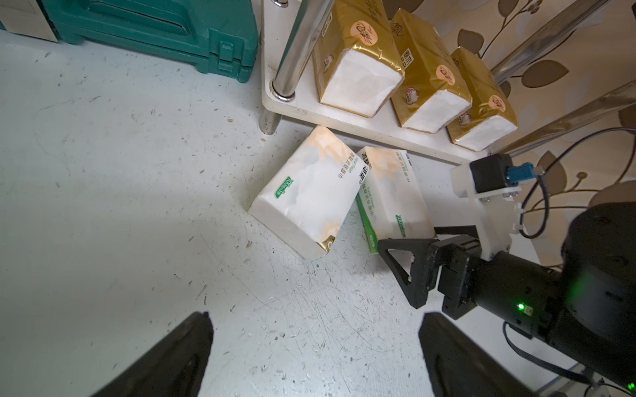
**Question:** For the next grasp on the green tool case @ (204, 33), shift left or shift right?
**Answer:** left

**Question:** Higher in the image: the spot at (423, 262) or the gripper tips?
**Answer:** the spot at (423, 262)

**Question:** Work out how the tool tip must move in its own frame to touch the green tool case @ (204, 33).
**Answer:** 4.9 inches to the left, then 5.1 inches up, then 9.1 inches forward

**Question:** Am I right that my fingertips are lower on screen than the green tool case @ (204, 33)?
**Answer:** yes

